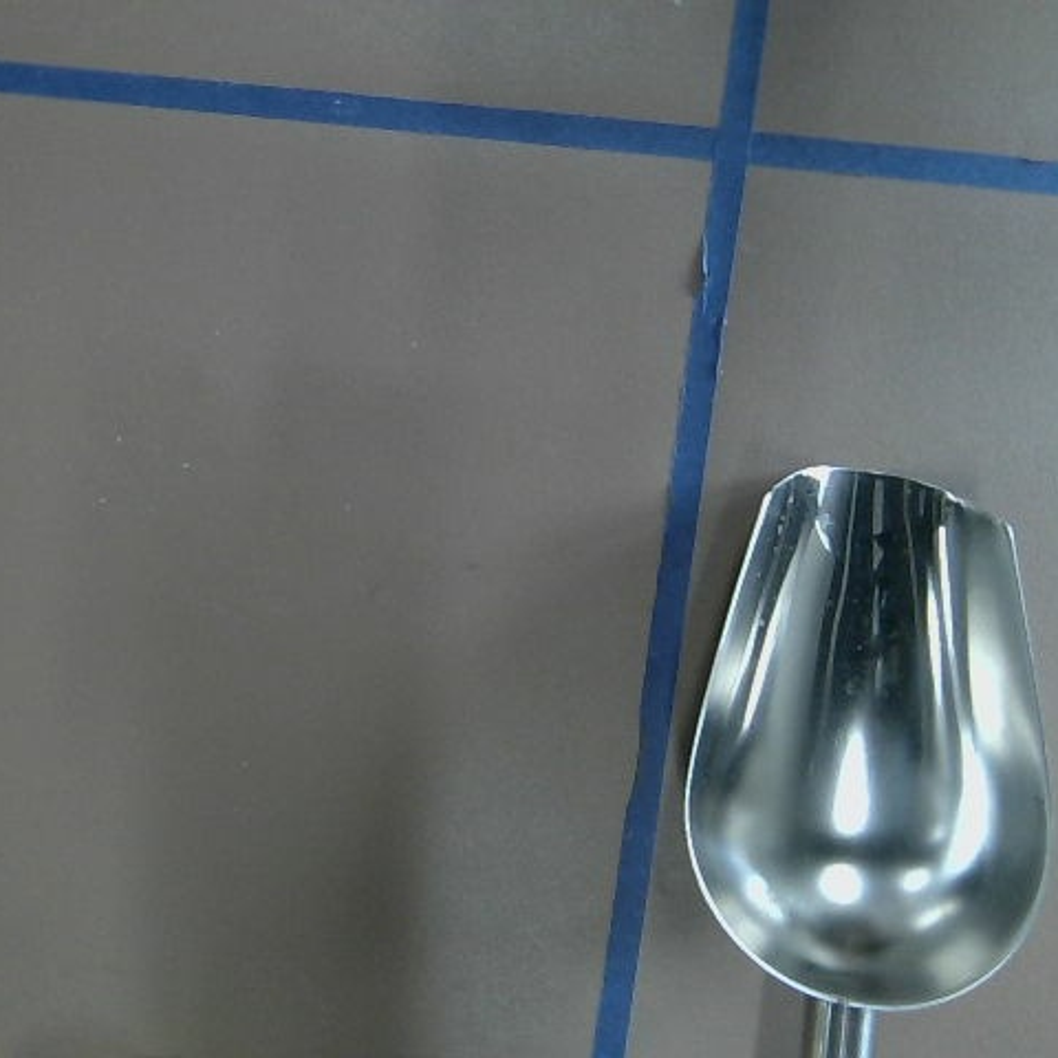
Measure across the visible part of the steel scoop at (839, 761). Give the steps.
Physical size ≈ 9.9 cm
Edge pixels: (691, 761), (1045, 761)
Size in pixels = 1045 - 691 = 354 px
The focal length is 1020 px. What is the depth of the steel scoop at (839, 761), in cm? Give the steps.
Depth = focal length * physical size / size in pixels = 1020 * 9.9 / 354 = 28.5 cm
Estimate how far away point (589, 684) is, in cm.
31.9
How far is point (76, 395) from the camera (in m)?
0.329
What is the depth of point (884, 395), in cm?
30.9
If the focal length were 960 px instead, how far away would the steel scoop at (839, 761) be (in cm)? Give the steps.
Depth = focal length * physical size / size in pixels = 960 * 9.9 / 354 = 26.8 cm
